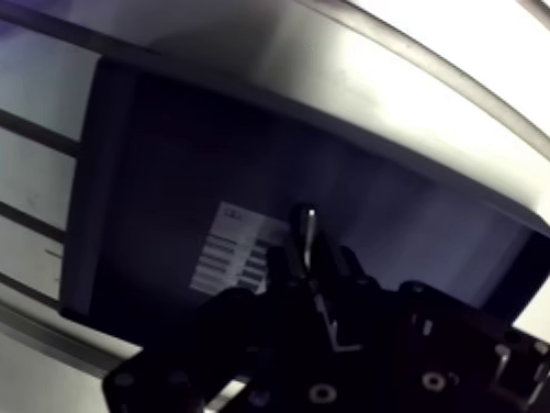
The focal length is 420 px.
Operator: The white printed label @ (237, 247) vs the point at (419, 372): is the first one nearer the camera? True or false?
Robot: False.
